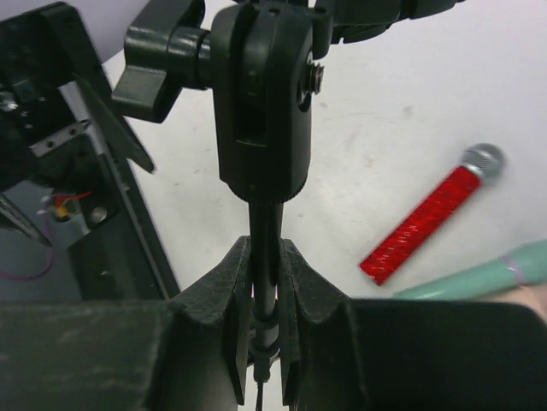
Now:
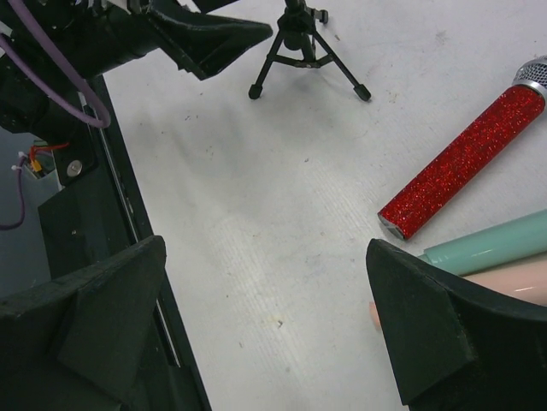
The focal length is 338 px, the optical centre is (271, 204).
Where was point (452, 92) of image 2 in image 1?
[416, 161]
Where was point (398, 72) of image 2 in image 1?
[374, 140]
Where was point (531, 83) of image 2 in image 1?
[470, 166]
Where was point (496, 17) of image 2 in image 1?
[450, 97]
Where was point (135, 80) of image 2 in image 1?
[146, 131]
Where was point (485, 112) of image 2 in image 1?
[438, 186]
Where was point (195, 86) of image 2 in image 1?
[202, 142]
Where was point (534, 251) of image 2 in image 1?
[470, 298]
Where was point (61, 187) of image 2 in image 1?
[88, 231]
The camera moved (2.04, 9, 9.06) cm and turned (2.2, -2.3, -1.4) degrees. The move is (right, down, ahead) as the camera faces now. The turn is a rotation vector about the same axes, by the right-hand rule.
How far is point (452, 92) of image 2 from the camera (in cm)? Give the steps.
Match in image 1: (416, 161)
Lens distortion: small
Corrected for the turn = (416, 161) rotated by (-2.2, 2.3, 1.4) degrees = (433, 177)
Shift in y = 177 - 92 = 85 px
Pixels from centre = 177 - 204 = -27 px
Depth = (focal length * move down - pixels from centre * move ahead) / shift = (338 * 9 - (-27) * 9.06) / 85 = (3042 - (-244.62)) / 85 = 3286.62 / 85 = 38.7 cm
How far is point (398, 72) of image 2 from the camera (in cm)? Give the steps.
Match in image 1: (374, 140)
Lens distortion: small
Corrected for the turn = (374, 140) rotated by (-2.2, 2.3, 1.4) degrees = (390, 155)
Shift in y = 155 - 72 = 83 px
Pixels from centre = 155 - 204 = -49 px
Depth = (focal length * move down - pixels from centre * move ahead) / shift = (338 * 9 - (-49) * 9.06) / 83 = (3042 - (-443.94)) / 83 = 3485.94 / 83 = 42.0 cm
